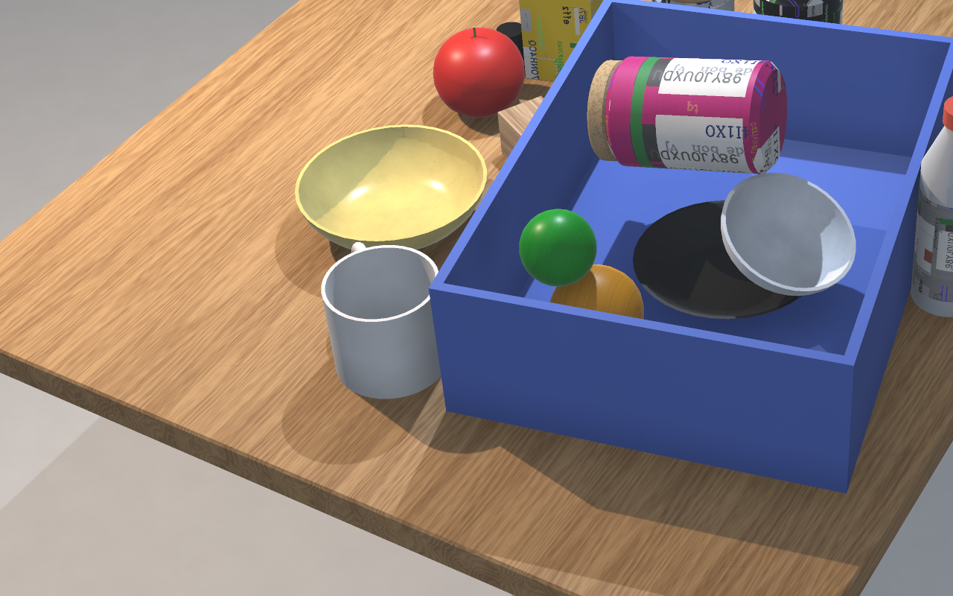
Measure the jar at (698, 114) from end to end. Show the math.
Actual span ≈ 15.3 cm
Edges: (587, 111), (786, 118)
Span in the image = √((786 − 587)² + (118 − 111)²) = 199 px
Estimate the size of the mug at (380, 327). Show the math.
Actual span ≈ 11.7 cm
Edges: (378, 246), (382, 398)
Span in the image = √((382 − 378)² + (398 − 246)²) = 152 px
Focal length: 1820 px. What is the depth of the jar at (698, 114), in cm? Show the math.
Distance from the camera = focal length × actual span / span in the image = 1820 × 15.3 / 199 = 139.9 cm
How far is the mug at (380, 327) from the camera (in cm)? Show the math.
Distance from the camera = focal length × actual span / span in the image = 1820 × 11.7 / 152 = 140.1 cm
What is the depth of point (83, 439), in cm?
236.0
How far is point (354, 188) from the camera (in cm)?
156.0
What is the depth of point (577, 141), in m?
1.519
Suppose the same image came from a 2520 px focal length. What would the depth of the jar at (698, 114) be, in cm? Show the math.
Distance from the camera = focal length × actual span / span in the image = 2520 × 15.3 / 199 = 193.7 cm
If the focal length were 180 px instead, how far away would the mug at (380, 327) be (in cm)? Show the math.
Distance from the camera = focal length × actual span / span in the image = 180 × 11.7 / 152 = 13.9 cm
